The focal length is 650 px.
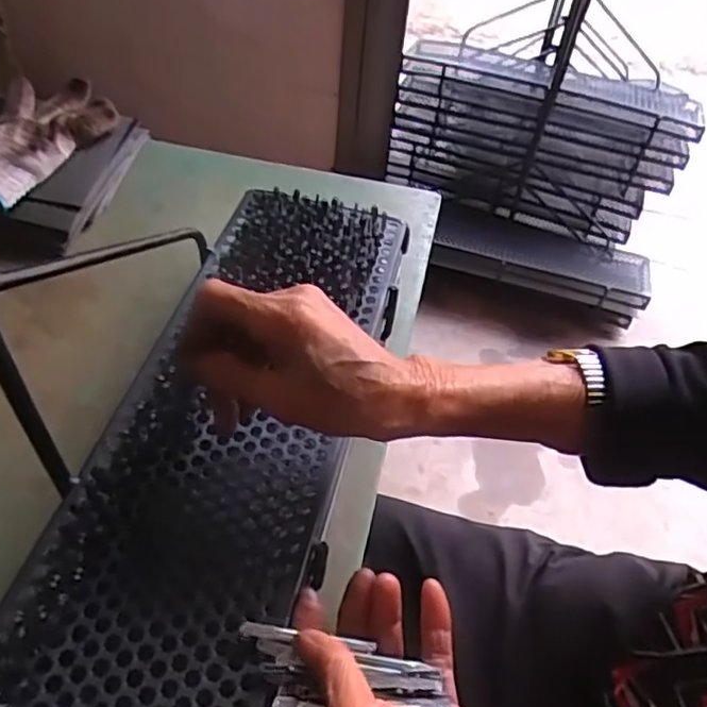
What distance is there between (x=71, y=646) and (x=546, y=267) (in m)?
1.258

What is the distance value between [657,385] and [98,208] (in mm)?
531

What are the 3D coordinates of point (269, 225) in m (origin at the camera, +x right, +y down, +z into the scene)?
(-0.066, -0.101, 0.514)

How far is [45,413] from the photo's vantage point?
1.625ft

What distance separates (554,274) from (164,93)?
40.87 inches

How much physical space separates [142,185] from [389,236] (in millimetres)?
294

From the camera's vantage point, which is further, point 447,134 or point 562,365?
point 447,134

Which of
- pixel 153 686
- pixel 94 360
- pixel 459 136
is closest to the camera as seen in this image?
pixel 153 686

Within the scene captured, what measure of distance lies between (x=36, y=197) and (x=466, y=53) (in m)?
1.156

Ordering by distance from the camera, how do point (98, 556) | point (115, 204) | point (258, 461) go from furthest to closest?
point (115, 204), point (258, 461), point (98, 556)

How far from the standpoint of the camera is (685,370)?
14.62 inches

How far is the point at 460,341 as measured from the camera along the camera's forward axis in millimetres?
1374

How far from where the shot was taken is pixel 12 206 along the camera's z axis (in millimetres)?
583

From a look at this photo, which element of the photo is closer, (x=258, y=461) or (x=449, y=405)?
(x=449, y=405)

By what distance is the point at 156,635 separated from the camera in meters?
0.332

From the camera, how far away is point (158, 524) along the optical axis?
0.367 m

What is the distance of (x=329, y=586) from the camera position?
1.352 feet

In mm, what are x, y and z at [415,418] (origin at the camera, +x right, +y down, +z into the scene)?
(33, 34, 345)

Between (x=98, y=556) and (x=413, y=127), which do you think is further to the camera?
(x=413, y=127)

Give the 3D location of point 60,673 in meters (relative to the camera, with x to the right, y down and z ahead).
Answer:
(-0.139, 0.152, 0.318)

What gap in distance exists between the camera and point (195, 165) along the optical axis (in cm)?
71.8

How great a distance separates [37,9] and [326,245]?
4.889 feet

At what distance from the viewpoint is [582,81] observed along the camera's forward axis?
1280mm
